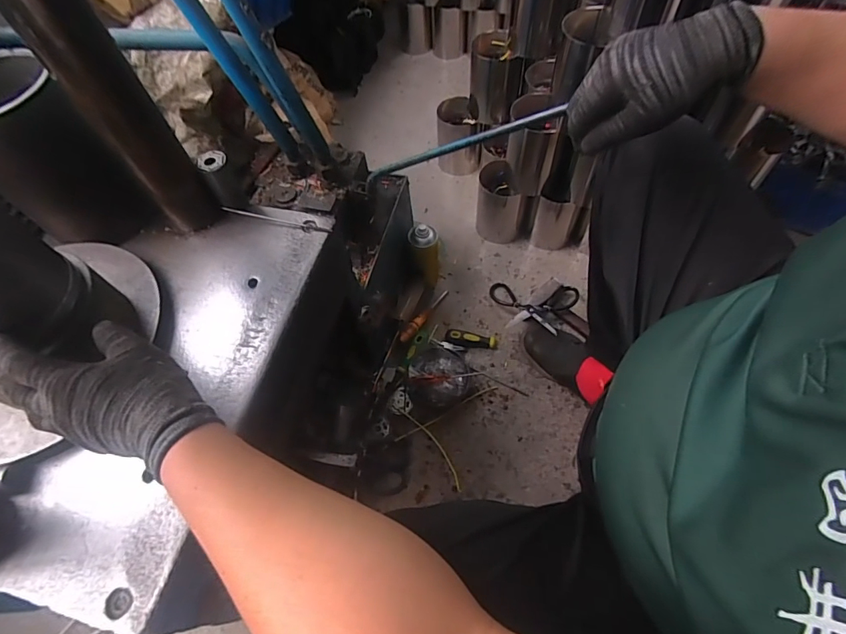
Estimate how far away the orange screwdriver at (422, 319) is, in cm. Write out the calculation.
Opposite edges: (444, 290), (402, 343)
Real span across the view ≈ 14.9 cm
Span in the image = √((444 - 402)² + (343 - 290)²) = 68 px
Focal length ≈ 430 px
Distance = focal length · real span / span in the image = 430 · 14.9 / 68 = 94.2 cm
